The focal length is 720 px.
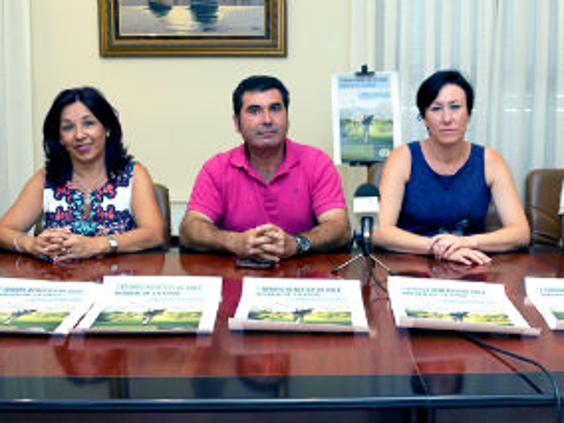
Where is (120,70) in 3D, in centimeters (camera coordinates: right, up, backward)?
(-84, 74, -384)

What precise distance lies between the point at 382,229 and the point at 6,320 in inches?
48.1

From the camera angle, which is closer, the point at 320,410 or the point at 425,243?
the point at 320,410

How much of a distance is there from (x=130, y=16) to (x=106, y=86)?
1.27 ft

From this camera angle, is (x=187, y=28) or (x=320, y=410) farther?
(x=187, y=28)

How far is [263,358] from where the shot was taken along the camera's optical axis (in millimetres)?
1184

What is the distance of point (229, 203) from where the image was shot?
257 centimetres

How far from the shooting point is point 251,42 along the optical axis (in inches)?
146

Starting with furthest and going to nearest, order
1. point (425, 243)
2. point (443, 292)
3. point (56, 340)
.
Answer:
1. point (425, 243)
2. point (443, 292)
3. point (56, 340)

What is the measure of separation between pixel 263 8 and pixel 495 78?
1.24 metres

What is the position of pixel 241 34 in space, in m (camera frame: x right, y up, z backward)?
(-0.20, 0.90, -3.71)

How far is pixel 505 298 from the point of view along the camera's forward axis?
1511mm

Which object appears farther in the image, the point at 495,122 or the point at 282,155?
the point at 495,122

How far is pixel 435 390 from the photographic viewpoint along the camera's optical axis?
3.41 feet

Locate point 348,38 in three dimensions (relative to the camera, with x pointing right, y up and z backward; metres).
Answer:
(0.35, 0.90, -3.73)

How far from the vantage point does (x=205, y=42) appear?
3.72m

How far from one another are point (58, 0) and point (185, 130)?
91 centimetres

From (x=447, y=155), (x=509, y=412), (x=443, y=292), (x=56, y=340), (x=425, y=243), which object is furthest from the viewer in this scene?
(x=447, y=155)

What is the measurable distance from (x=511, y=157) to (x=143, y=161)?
1.97 meters

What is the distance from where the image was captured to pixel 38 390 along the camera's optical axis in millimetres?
1067

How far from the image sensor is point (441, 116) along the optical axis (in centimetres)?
241

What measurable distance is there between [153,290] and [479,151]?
1.43m

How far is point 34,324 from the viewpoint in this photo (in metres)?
1.34
